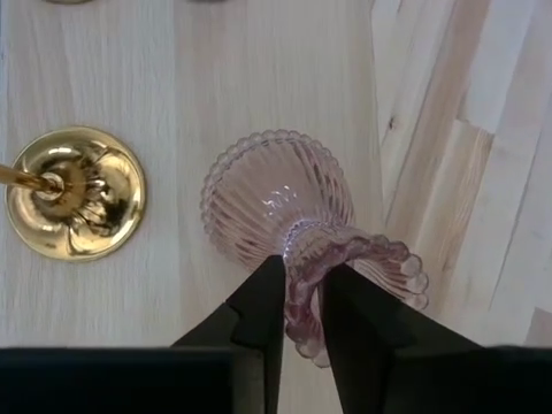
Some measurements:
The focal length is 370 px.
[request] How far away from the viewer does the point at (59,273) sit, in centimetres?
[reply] The camera is 18.9 cm from the point at (59,273).
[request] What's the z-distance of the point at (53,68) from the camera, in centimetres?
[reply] 20.0 cm or so.
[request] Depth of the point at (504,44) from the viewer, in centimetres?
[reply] Around 40.3 cm.
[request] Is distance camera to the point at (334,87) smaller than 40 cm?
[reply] Yes
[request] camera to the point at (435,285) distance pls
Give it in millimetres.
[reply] Roughly 367 mm from the viewpoint.
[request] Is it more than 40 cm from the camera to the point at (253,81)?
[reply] No
